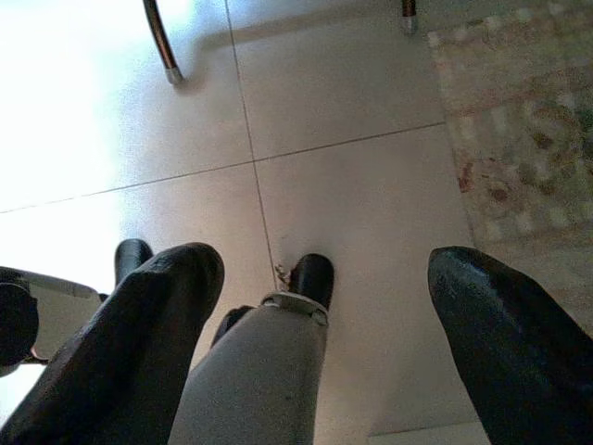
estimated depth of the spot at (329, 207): 24.8 inches.
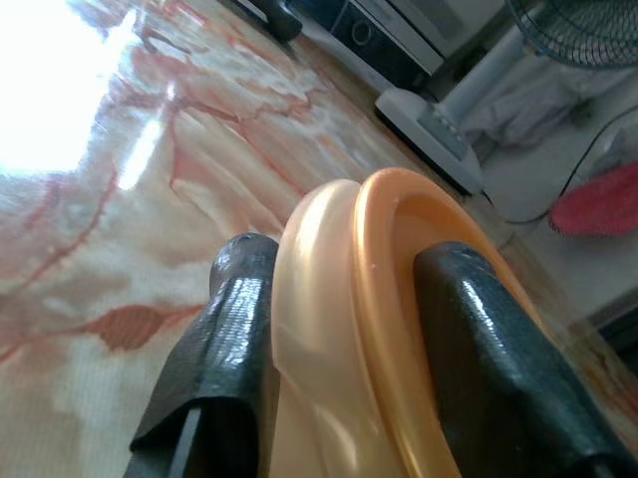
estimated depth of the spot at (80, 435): 3.7 inches.
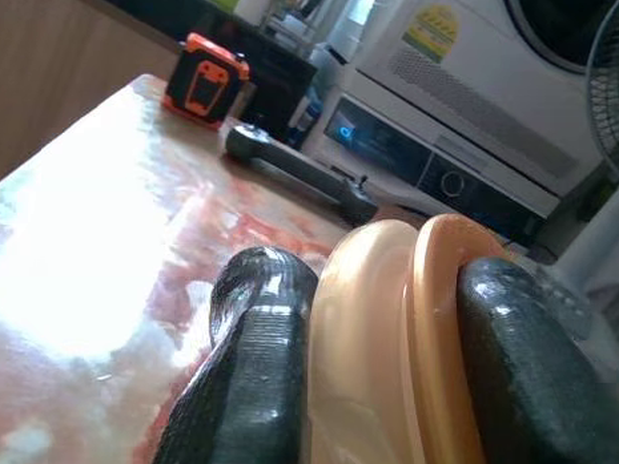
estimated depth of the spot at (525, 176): 40.5 inches.
